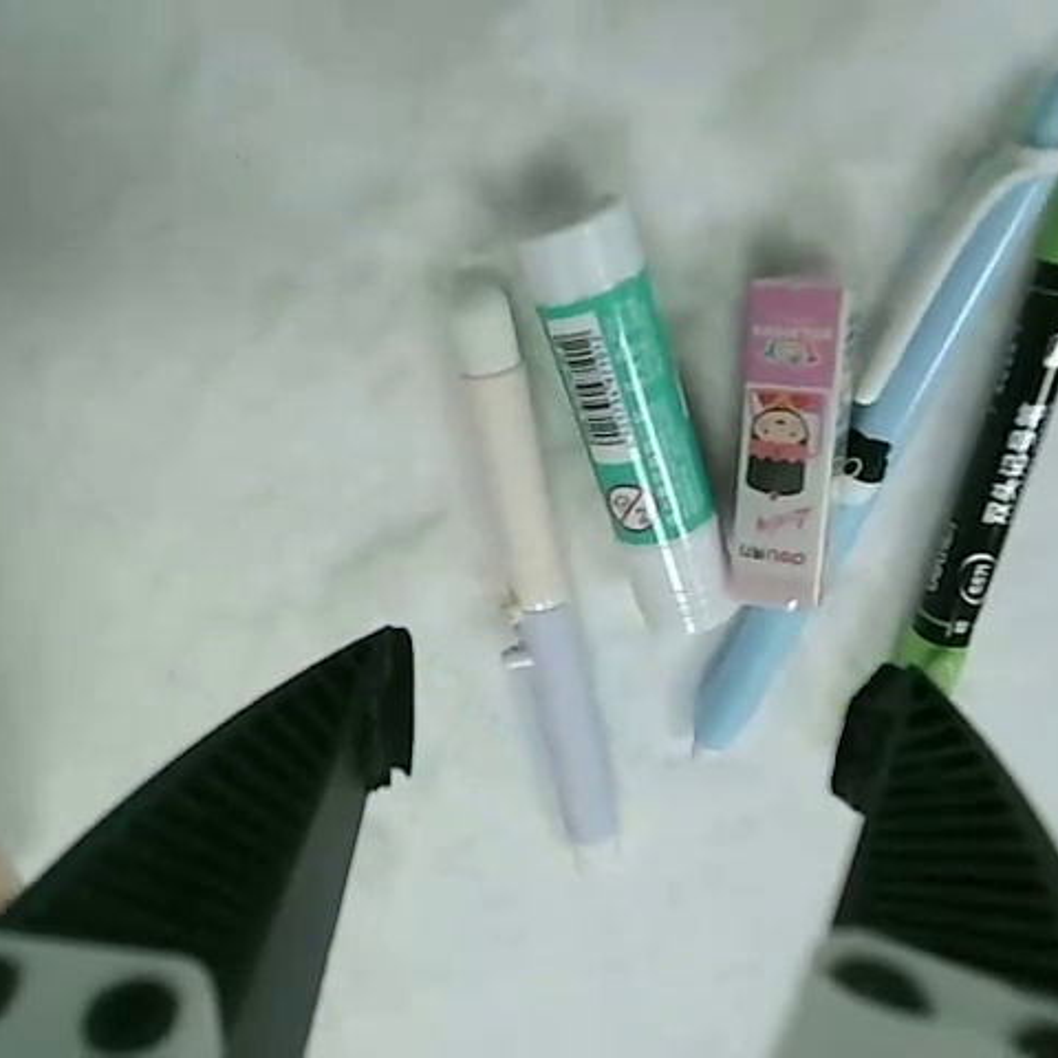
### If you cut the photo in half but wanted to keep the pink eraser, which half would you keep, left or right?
right

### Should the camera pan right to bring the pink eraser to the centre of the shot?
yes

